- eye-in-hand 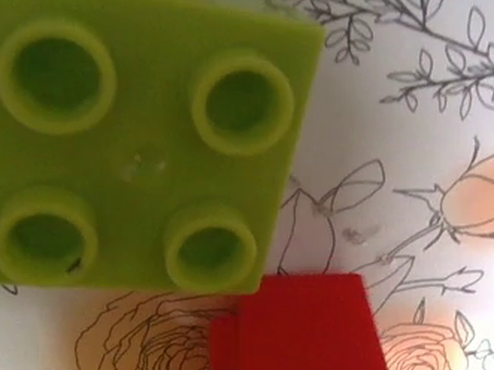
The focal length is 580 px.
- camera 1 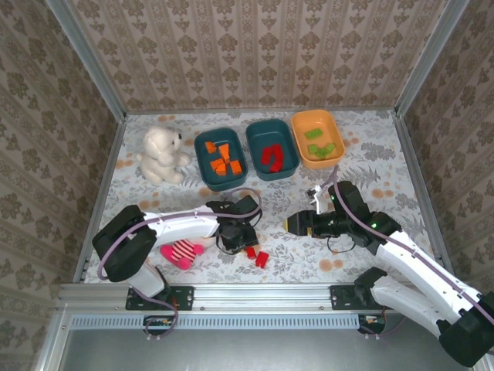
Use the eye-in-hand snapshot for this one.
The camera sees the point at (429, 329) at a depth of 105 millimetres.
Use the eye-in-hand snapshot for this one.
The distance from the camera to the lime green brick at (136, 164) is 57 millimetres.
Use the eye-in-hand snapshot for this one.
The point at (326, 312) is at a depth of 82 millimetres.
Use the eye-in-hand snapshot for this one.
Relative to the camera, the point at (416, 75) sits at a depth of 82 millimetres.
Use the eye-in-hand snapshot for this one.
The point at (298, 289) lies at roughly 87 millimetres from the camera.
